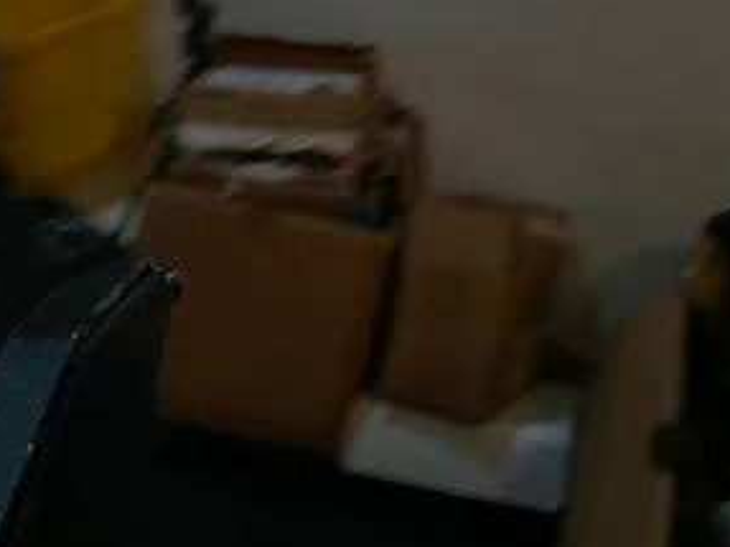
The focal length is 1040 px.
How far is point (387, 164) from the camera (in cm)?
105.7
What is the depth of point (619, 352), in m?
0.926
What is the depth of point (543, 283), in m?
1.074
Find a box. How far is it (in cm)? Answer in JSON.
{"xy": [482, 263], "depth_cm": 97.7}
